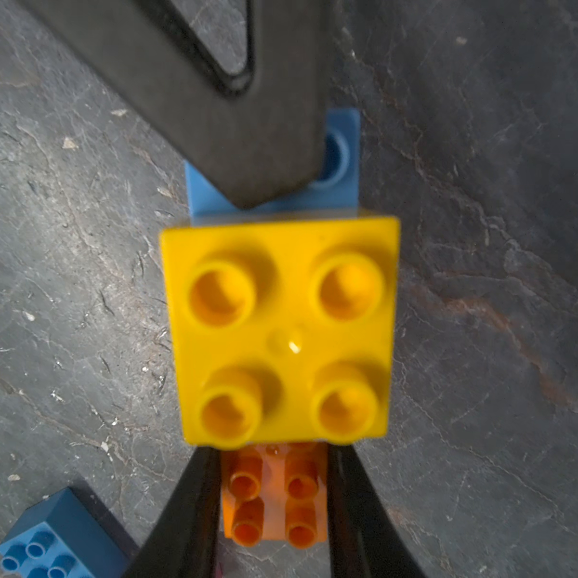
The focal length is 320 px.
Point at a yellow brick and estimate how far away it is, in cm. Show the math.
Position in the image: (280, 292)
Opposite edges: (173, 342), (393, 325)
Span in the image = sqrt((393 - 173)^2 + (342 - 325)^2) = 221 px
Physical span ≈ 3.1 cm
Depth = focal length * physical span / span in the image = 320 * 3.1 / 221 = 4.5 cm
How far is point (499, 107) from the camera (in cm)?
12.7
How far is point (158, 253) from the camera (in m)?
0.142
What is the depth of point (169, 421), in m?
0.163
